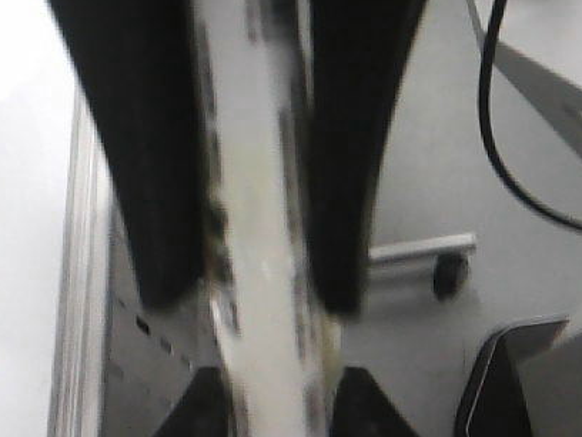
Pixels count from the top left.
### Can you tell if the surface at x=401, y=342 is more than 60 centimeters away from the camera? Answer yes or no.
Yes.

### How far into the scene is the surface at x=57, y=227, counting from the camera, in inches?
Estimated at 11.1 inches.

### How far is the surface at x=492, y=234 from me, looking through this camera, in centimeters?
About 119.8 centimeters from the camera.

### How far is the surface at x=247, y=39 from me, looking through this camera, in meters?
It's roughly 0.092 meters from the lens.

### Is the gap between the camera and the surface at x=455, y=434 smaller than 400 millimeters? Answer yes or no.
No.

